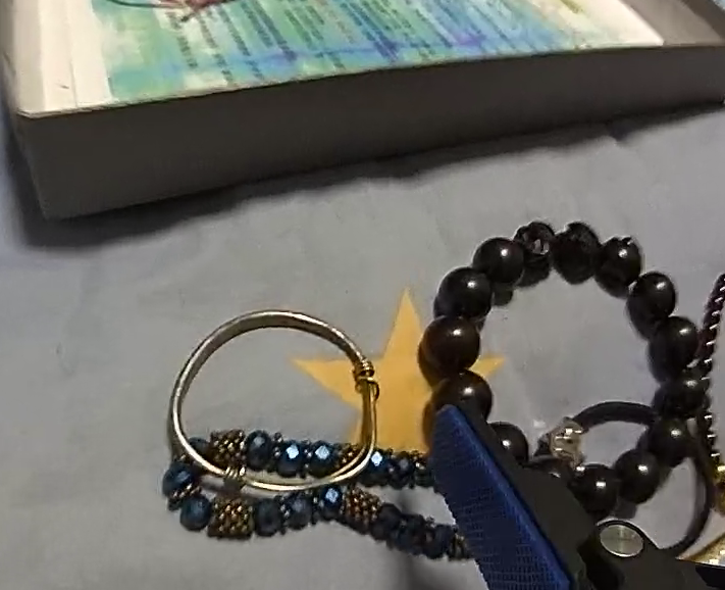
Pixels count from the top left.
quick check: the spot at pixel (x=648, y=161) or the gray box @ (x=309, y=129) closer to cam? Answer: The gray box @ (x=309, y=129).
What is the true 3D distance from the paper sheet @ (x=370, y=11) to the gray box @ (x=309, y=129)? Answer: 112 mm.
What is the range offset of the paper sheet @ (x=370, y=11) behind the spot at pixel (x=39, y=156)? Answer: 111 mm.
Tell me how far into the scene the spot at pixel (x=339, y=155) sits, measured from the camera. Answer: 175 mm.
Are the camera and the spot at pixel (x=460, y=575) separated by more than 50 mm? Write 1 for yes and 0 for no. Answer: 1
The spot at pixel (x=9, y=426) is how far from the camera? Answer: 118 mm.
